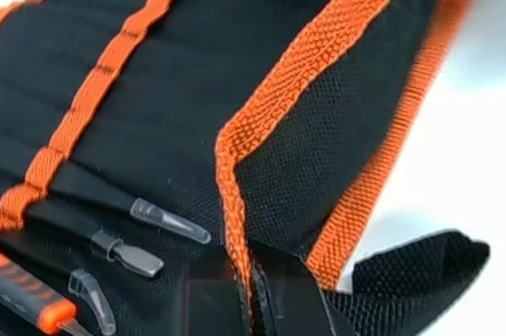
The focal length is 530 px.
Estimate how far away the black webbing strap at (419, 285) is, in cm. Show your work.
True size ≈ 1.7 cm
Endpoints: (388, 250), (442, 311)
Size in the image = sqrt((442 - 388)^2 + (311 - 250)^2) = 81 px
Distance = focal length * true size / size in the image = 530 * 1.7 / 81 = 11.1 cm
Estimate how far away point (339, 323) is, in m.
0.070
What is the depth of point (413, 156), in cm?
13.9
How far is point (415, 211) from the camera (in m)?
0.132
